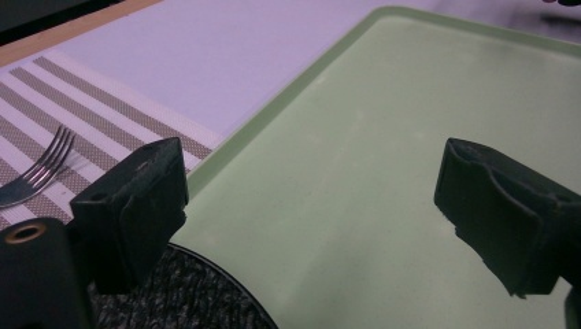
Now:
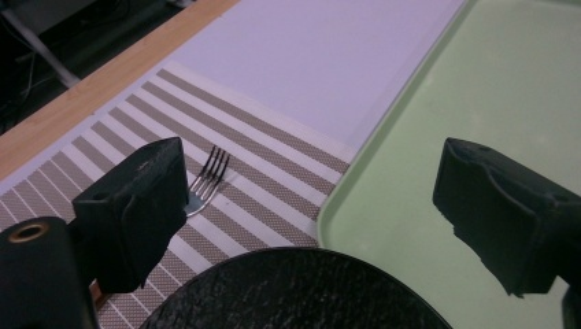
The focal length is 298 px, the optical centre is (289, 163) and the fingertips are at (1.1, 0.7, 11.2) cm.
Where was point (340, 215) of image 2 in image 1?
[193, 206]
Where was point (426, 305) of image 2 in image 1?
[254, 302]
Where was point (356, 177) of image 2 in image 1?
[222, 165]
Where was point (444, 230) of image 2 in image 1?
[307, 223]
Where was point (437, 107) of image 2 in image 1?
[324, 103]
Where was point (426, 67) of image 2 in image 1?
[318, 67]
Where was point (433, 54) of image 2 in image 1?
[327, 56]
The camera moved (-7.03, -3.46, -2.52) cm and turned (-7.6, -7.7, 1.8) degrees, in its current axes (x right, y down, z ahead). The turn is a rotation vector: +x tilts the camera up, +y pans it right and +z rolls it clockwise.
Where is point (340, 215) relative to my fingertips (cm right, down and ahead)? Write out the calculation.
Same point in image 1: (193, 206)
Lens distortion: small
Corrected for the turn = (193, 206) rotated by (7.6, 7.7, -1.8) degrees = (237, 168)
Shift in x = 237 - 340 = -103 px
Pixels from centre = 237 - 289 = -52 px
Depth = (focal length * move right - pixels from centre * move ahead) / shift = (298 * (-7.03) - (-52) * (-2.52)) / (-103) = (-2094.94 - 131.04) / (-103) = -2225.98 / (-103) = 21.6 cm
Right of the camera = (x - centre x) * depth / focal length = (340 - 289) * 21.6 / 298 = 3.7 cm
Down from the camera = (y - centre y) * depth / focal length = (215 - 163) * 21.6 / 298 = 3.8 cm
From the fingertips = (right, down, depth) - fingertips = (3.7, 3.8, 21.6) - (1.1, 0.7, 11.2) = (2.6, 3.1, 10.4) cm
If I closed now, would that point be between the fingertips? no
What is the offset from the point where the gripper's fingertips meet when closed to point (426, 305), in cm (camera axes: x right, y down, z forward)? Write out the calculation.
Same point in image 1: (254, 302)
Lens distortion: small
Corrected for the turn = (254, 302) rotated by (7.6, 7.7, -1.8) degrees = (299, 256)
Shift in x = 299 - 426 = -127 px
Pixels from centre = 299 - 289 = 10 px
Depth = (focal length * move right - pixels from centre * move ahead) / shift = (298 * (-7.03) - 10 * (-2.52)) / (-127) = (-2094.94 - (-25.2)) / (-127) = -2069.74 / (-127) = 16.3 cm
Right of the camera: about 7.6 cm
Down from the camera: about 7.8 cm
From the fingertips = (right, down, depth) - fingertips = (7.6, 7.8, 16.3) - (1.1, 0.7, 11.2) = (6.5, 7.1, 5.1) cm
If I closed now, would that point be between the fingertips? no
